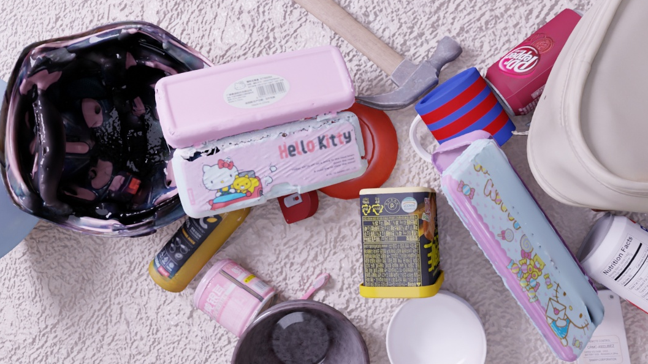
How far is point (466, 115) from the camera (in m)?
0.560
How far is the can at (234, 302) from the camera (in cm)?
65.2
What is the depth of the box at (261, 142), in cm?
57.8
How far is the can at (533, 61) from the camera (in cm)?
58.2
